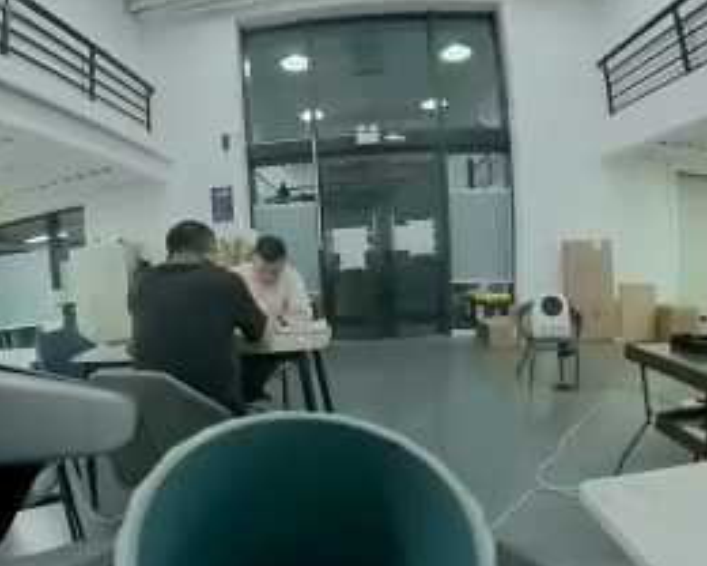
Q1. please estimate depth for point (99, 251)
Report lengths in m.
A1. 4.751

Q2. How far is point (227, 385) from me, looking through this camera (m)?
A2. 1.196

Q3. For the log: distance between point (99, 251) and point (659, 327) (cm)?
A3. 750.0

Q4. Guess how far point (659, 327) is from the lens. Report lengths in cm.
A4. 496.7

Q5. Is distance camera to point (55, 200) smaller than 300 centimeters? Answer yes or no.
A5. no

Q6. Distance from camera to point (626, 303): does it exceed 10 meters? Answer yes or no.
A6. no

